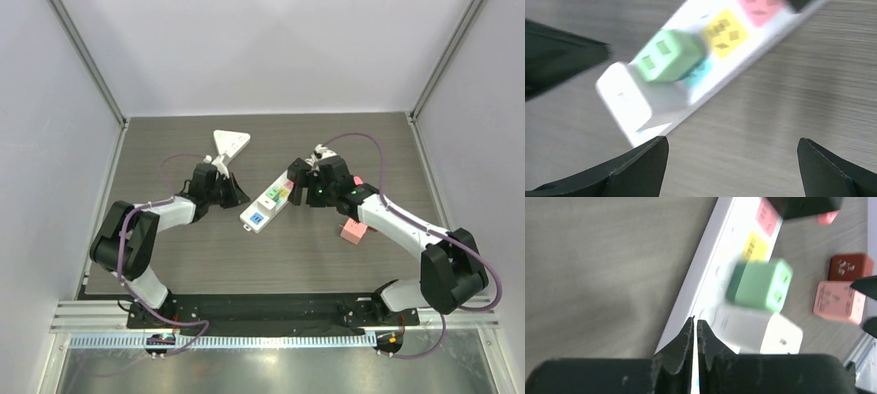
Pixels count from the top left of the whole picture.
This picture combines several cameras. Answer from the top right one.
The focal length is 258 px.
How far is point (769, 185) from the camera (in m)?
0.257
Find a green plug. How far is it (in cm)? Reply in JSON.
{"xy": [666, 55], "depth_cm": 19.4}
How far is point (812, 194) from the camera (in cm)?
12.0
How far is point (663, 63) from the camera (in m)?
0.196
